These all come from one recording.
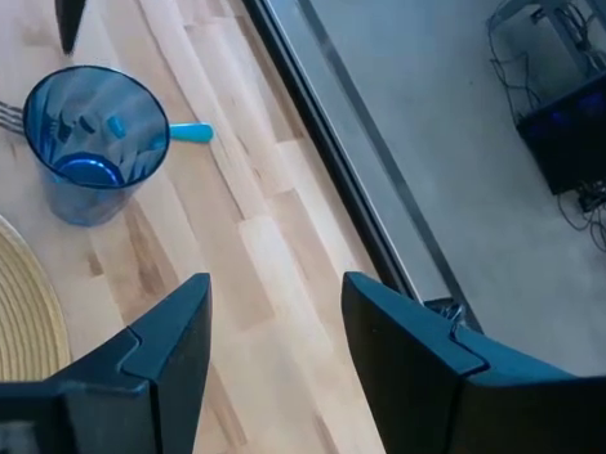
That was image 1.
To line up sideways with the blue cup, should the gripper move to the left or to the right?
Left
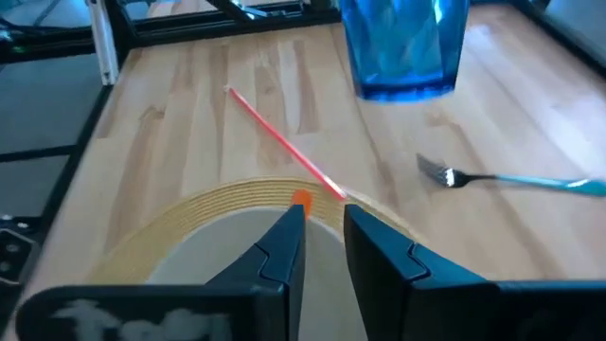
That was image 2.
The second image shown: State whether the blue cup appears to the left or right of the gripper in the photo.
Right
